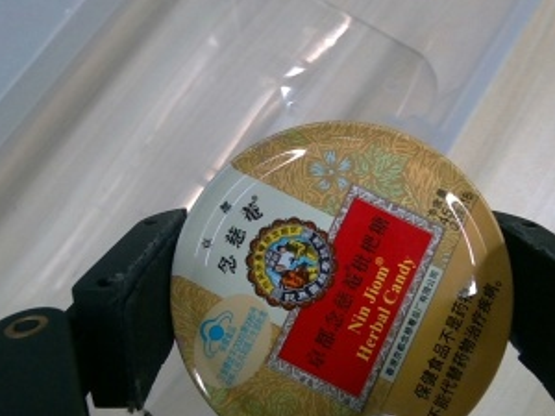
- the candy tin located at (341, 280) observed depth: 7.8 centimeters
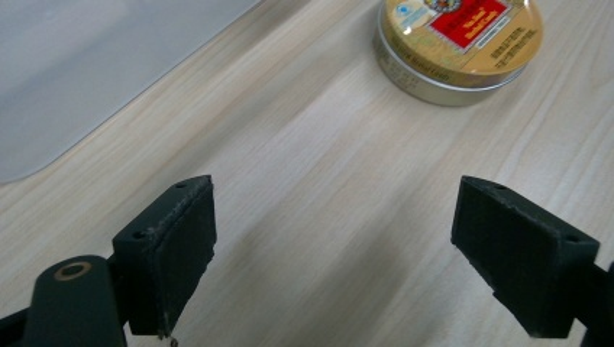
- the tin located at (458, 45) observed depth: 13.1 centimeters
